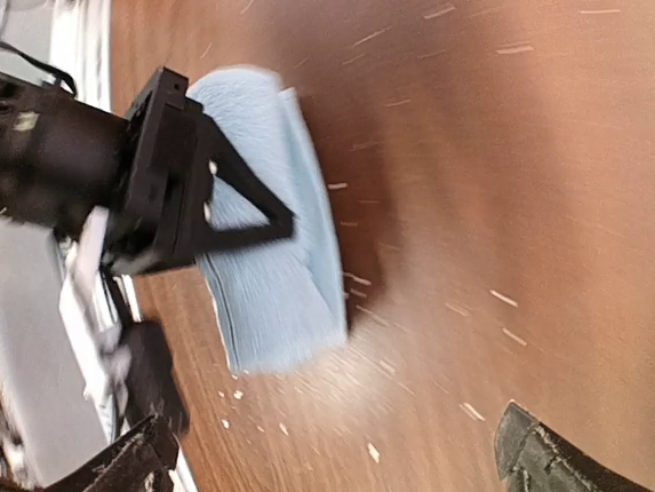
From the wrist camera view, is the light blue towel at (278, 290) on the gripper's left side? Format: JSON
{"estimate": true}
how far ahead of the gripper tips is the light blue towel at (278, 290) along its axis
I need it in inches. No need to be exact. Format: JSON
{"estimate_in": 4}
